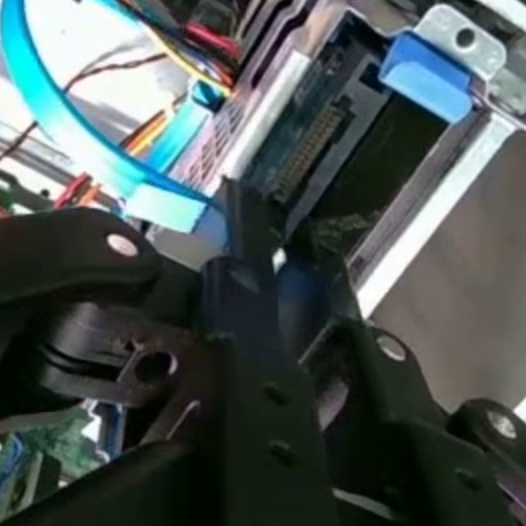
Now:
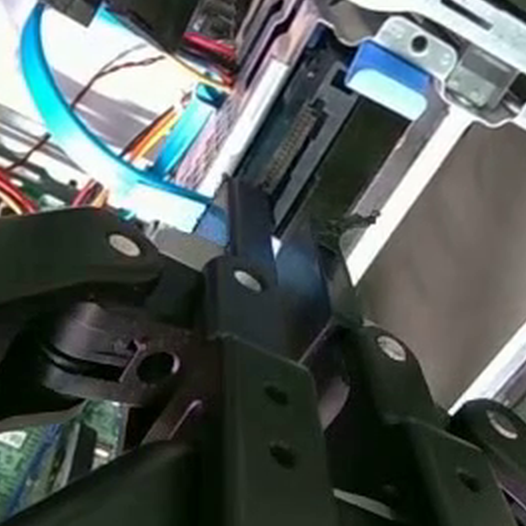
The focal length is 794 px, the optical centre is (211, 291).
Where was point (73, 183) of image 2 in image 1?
[45, 192]
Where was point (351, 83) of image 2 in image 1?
[385, 78]
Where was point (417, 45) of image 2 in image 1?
[462, 39]
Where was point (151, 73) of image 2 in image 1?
[135, 76]
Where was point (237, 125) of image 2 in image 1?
[244, 125]
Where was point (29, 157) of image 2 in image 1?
out of view
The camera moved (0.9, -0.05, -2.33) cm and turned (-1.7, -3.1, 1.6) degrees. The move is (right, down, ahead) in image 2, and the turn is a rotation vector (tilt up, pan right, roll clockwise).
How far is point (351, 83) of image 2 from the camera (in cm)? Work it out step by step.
In image 1: (385, 78)
Lens distortion: small
With the camera's turn undone = (385, 78) rotated by (1.7, 3.1, -1.6) degrees = (426, 44)
Parallax in x = 426 - 351 = 75 px
Pixels from centre = 426 - 211 = 215 px
Depth = (focal length * move right - pixels from centre * move ahead) / parallax = (794 * 0.9 - 215 * (-2.33)) / 75 = (714.6 - (-500.95)) / 75 = 1215.55 / 75 = 16.2 cm
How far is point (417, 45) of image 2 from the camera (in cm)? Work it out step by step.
In image 1: (462, 39)
Lens distortion: small
With the camera's turn undone = (462, 39) rotated by (1.7, 3.1, -1.6) degrees = (505, 0)
Parallax in x = 505 - 417 = 88 px
Pixels from centre = 505 - 211 = 294 px
Depth = (focal length * move right - pixels from centre * move ahead) / parallax = (794 * 0.9 - 294 * (-2.33)) / 88 = (714.6 - (-685.02)) / 88 = 1399.62 / 88 = 15.9 cm
